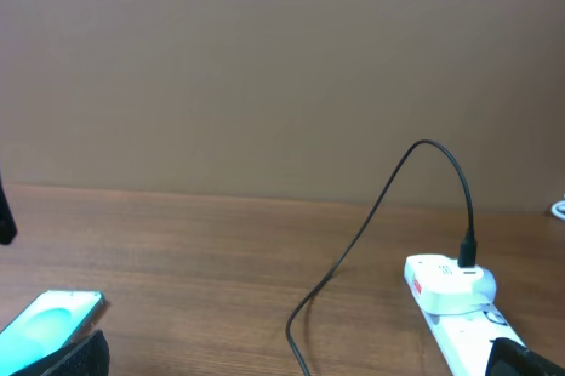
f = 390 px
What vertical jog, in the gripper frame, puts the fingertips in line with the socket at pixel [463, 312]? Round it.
0.16 m down.

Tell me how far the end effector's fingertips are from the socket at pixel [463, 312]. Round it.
Approx. 0.30 m.

